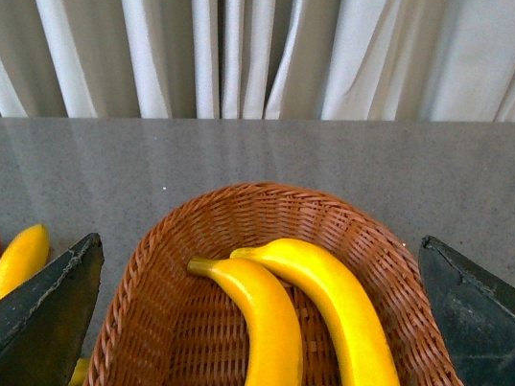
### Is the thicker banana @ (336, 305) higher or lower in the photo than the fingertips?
Lower

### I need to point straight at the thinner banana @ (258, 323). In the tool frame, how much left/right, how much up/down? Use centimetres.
1.3 to the right / 17.5 down

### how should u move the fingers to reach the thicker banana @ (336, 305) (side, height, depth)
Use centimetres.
7.4 to the right / 17.4 down / 12.3 forward

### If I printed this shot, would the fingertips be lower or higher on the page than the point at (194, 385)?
Higher

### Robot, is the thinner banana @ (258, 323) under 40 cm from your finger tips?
Yes

